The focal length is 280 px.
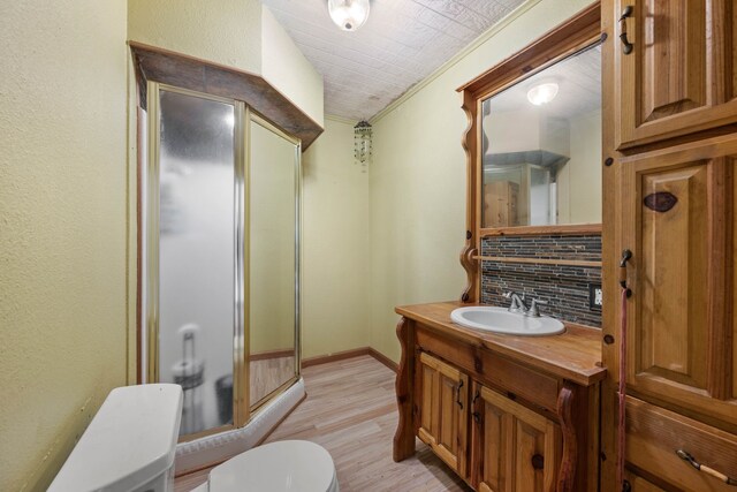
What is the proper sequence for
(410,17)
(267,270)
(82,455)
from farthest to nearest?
(267,270) → (410,17) → (82,455)

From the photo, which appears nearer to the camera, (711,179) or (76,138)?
(711,179)

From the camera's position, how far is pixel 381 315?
9.21 ft

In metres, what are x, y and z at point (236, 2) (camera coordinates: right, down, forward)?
(-0.66, -1.21, 1.39)

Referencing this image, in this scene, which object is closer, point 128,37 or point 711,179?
point 711,179

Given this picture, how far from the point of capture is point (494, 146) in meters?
1.62

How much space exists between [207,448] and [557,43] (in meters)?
2.68

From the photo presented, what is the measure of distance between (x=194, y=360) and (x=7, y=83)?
1.41 m

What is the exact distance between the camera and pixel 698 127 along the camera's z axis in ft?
2.06

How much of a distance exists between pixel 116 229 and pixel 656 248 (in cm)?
177

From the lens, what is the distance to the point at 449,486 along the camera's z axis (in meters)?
1.37

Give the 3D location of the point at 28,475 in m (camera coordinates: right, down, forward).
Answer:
(-0.70, 0.47, 0.57)

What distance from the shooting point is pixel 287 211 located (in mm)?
2160

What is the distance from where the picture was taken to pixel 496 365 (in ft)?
3.51

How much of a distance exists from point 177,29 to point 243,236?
1.02m

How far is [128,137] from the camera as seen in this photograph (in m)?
1.21

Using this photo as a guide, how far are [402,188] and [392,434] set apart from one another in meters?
1.88

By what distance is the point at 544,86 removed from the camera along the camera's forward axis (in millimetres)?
1384

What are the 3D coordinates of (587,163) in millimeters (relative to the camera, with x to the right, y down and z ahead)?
(977, -369, 1235)

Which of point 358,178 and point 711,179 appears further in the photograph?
point 358,178

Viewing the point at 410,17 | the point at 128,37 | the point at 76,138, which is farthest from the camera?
the point at 410,17

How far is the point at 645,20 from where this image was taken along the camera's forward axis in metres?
0.70

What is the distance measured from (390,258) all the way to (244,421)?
168 cm
